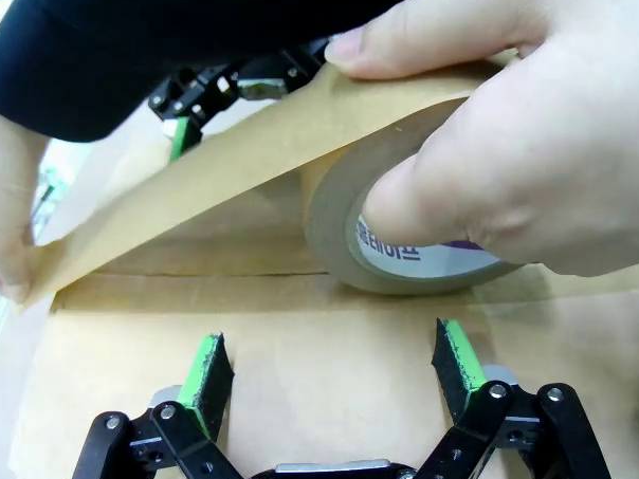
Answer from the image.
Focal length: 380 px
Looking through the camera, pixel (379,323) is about 6 inches away.
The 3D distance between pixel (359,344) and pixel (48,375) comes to 6 inches.
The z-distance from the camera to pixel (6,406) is 9 inches.
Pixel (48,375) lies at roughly 6 inches from the camera.
